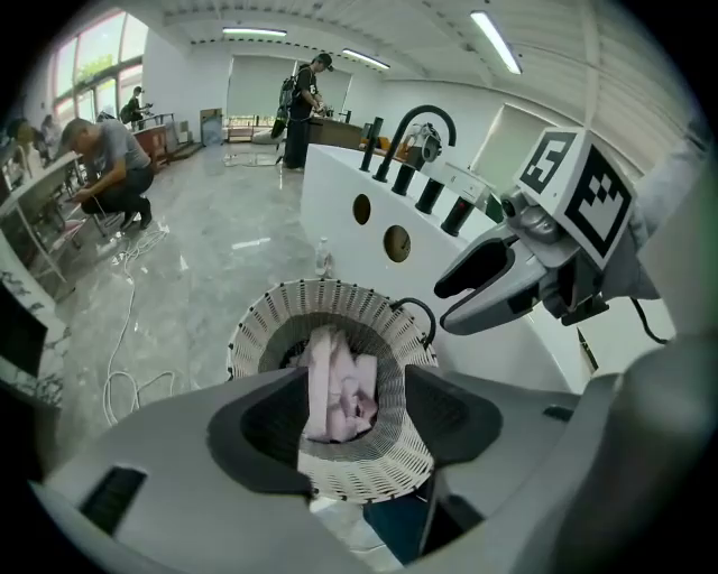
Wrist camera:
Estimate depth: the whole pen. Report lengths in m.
No whole pen visible
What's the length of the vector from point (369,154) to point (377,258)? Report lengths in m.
Roughly 0.372 m
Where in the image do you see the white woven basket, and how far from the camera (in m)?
(336,297), 0.430 m
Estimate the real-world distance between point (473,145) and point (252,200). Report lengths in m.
Roughly 4.168 m
